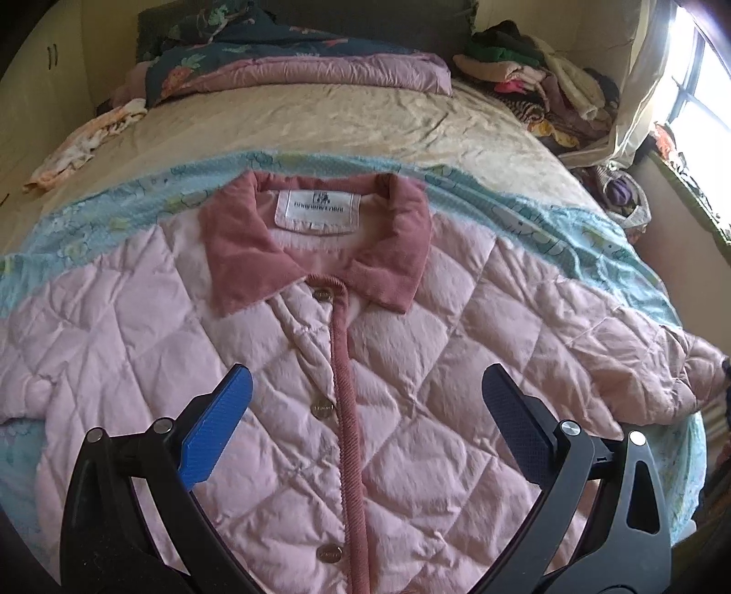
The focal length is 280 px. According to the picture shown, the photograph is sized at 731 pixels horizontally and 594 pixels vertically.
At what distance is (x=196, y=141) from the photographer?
44.6 centimetres

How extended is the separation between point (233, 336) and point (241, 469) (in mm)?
99

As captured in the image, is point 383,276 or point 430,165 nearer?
point 383,276

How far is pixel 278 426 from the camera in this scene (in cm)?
16.2

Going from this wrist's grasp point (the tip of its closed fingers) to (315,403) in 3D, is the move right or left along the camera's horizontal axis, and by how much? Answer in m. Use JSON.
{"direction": "left", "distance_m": 0.033}

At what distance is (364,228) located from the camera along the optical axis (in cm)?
28.7

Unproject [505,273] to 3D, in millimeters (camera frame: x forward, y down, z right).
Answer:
(264, -18, 144)

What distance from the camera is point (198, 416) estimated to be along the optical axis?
0.226 ft

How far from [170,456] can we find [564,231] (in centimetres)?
52.4

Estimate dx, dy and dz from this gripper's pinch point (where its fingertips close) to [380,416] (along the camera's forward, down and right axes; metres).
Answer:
(0.046, 0.049, 0.011)

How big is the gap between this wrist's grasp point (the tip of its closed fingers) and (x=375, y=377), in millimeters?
68

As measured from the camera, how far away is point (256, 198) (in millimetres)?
280

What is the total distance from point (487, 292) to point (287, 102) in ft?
2.32

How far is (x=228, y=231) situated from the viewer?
0.24 meters

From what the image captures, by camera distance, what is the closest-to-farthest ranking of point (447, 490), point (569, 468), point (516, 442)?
point (569, 468) < point (516, 442) < point (447, 490)

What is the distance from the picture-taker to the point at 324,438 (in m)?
0.16

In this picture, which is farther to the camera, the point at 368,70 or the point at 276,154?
the point at 368,70

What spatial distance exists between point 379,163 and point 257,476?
0.41 m

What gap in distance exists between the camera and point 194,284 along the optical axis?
0.22 metres

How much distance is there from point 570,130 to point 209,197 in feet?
5.67

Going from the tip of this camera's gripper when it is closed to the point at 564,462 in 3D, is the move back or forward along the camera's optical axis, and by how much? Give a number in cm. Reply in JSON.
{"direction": "back", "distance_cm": 8.2}

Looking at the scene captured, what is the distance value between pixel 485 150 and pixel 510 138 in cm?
20.4

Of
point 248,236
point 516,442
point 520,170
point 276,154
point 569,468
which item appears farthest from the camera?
point 520,170

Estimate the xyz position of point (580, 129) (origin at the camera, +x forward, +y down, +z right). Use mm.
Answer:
(1027, -905, 1212)

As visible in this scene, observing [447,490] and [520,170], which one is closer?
[447,490]

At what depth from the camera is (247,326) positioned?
0.662 feet

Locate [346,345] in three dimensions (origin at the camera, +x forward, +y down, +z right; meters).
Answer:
(0.205, 0.040, -0.014)
